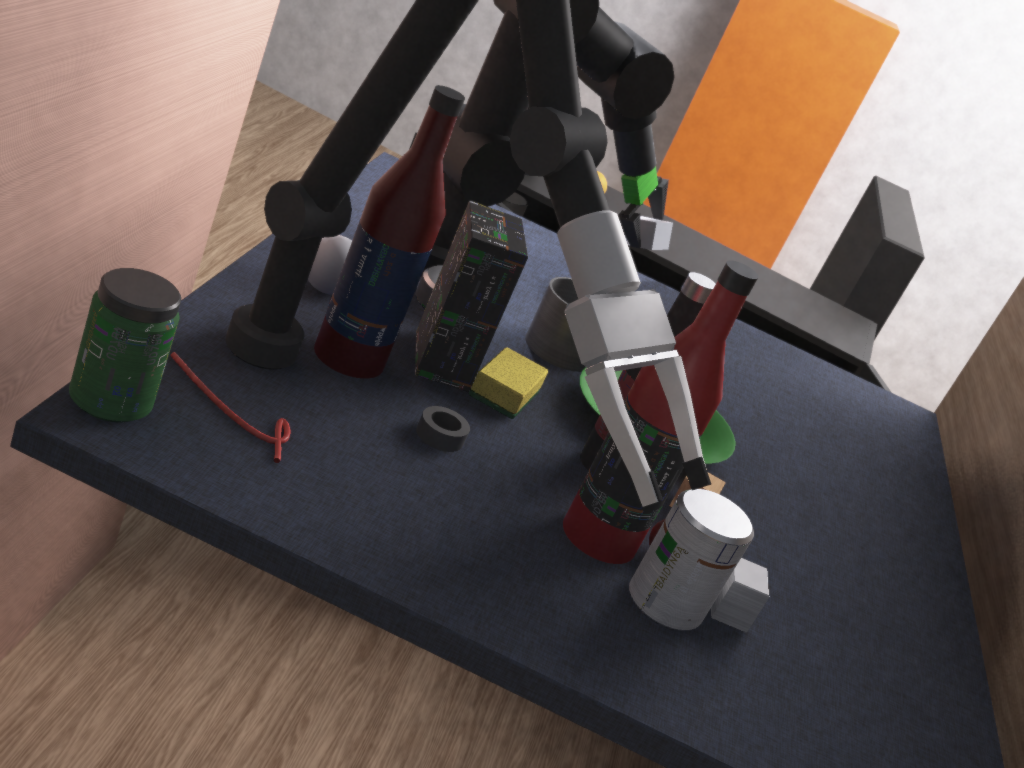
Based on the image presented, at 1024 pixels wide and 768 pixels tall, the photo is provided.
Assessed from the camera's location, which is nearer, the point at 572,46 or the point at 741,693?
the point at 572,46

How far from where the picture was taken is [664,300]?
1776 millimetres

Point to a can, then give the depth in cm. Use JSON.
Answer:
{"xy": [690, 559], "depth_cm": 107.1}

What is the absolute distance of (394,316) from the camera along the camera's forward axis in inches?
48.85

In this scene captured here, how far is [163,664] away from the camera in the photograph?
6.840 ft

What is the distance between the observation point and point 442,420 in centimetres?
124.3

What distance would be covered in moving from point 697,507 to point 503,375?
31.8cm

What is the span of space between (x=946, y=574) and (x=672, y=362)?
58.1cm

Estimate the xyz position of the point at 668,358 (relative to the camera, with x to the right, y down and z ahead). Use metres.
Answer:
(0.127, -0.021, 1.008)

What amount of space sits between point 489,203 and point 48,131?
50.4cm

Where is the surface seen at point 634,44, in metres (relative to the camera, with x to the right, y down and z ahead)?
(0.151, -0.418, 1.529)

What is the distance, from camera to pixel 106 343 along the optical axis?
100.7 centimetres

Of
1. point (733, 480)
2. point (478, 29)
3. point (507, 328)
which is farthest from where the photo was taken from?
point (478, 29)

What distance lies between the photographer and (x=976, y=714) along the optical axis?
46.67 inches

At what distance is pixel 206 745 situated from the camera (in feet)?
6.49

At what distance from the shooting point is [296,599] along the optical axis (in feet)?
7.69

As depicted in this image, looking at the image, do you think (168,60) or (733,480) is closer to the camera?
(733,480)

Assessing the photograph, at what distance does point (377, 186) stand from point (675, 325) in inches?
12.54
